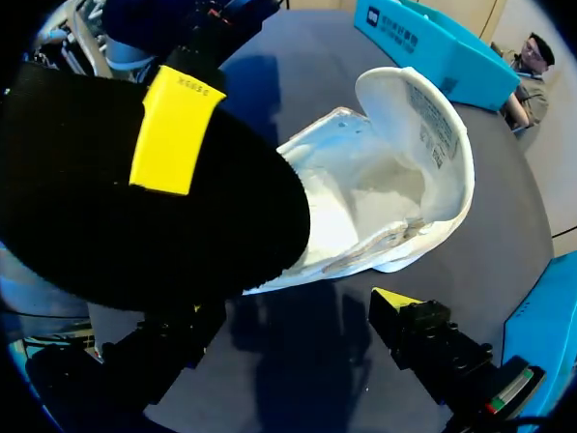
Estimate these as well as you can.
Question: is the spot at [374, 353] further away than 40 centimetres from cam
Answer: no

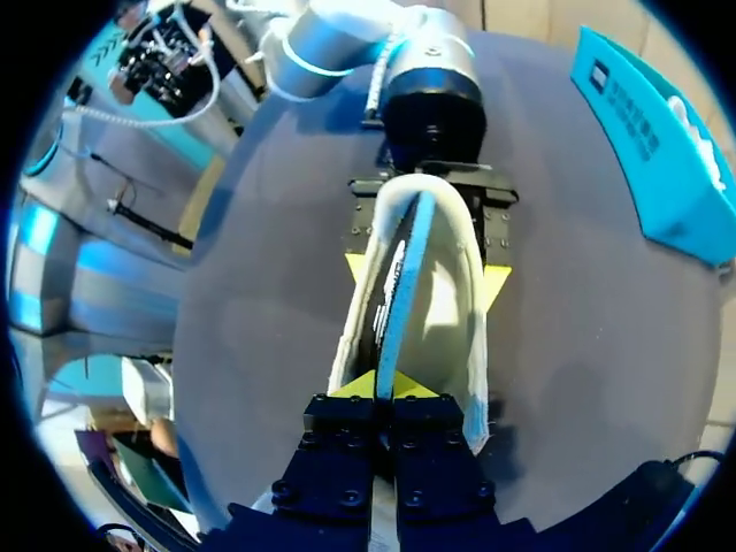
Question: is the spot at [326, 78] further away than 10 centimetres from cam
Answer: yes

